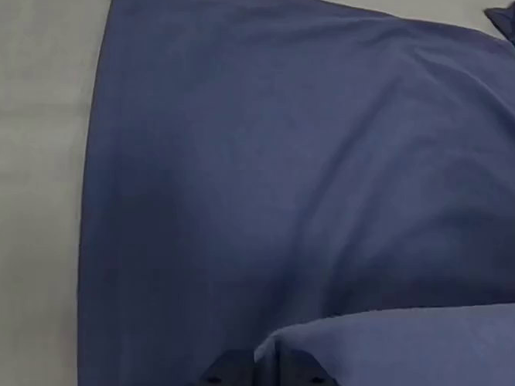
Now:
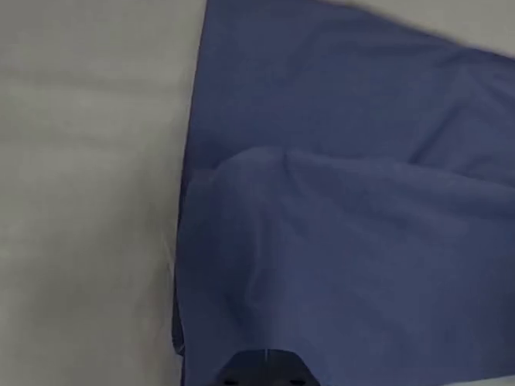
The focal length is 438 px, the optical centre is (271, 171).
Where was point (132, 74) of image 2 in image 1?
[31, 99]
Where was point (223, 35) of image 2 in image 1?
[126, 42]
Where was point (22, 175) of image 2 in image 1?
out of view
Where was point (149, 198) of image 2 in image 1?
[51, 231]
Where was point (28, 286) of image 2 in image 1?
out of view
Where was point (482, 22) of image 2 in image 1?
out of view
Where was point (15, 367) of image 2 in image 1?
out of view
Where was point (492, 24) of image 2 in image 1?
out of view
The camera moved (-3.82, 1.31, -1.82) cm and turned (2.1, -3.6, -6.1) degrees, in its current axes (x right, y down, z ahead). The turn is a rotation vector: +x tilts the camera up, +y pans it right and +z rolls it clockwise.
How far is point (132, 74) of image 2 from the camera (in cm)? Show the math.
Match in image 1: (31, 99)
Lens distortion: too large to triangulate
Depth: about 27.8 cm
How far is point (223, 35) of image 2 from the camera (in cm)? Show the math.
Match in image 1: (126, 42)
Lens distortion: too large to triangulate
Depth: about 32.0 cm
